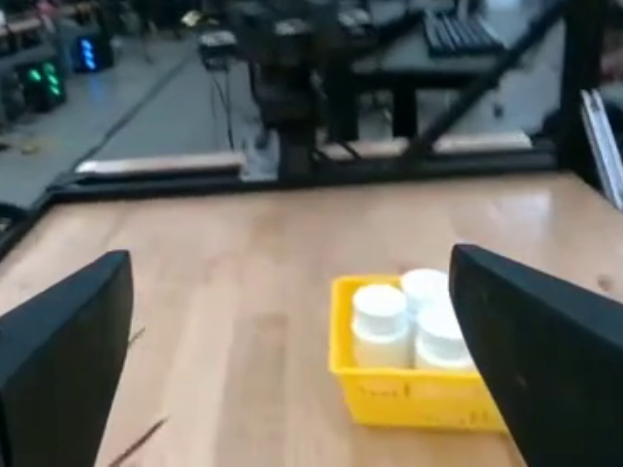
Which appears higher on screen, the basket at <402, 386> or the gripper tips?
the gripper tips

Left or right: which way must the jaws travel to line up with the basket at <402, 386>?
right

